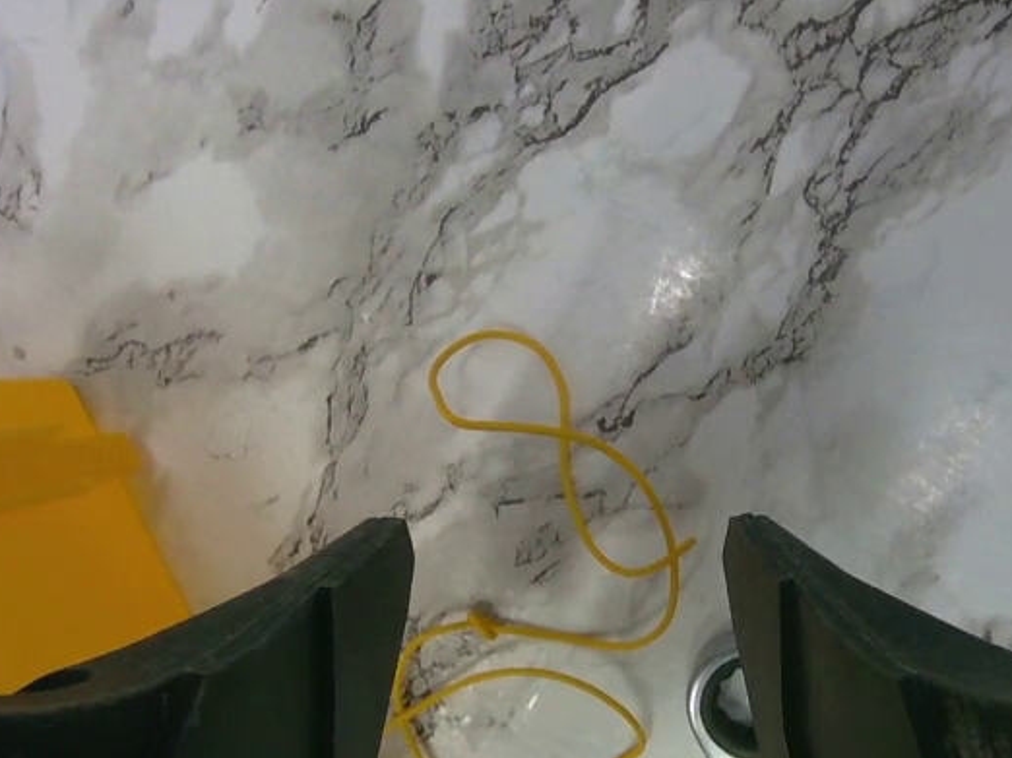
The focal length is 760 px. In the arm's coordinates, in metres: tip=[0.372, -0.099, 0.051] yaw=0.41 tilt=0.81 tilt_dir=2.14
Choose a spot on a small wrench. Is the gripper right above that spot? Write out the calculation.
Small wrench: at (727, 741)
Going straight down, the gripper lands at: (595, 506)
Offset right in the image ~ 0.032 m
Offset up in the image ~ -0.054 m
Image right, in the arm's axes = (cos(yaw), sin(yaw)) = (cos(0.41), sin(0.41)) = (0.917, 0.399)
Image up, in the arm's axes = (-sin(yaw), cos(yaw)) = (-0.399, 0.917)
Move = offset right * image right + offset up * image up = 0.032 * (0.917, 0.399) + (-0.054) * (-0.399, 0.917) = (0.051, -0.037) m
New position = tip + move = (0.372, -0.099) + (0.051, -0.037) = (0.423, -0.136) m
Distance to move = sqrt(0.051**2 + (-0.037)**2) = 0.063 m
Lined up (within 0.02 m)? 0.063 >= 0.02, so no
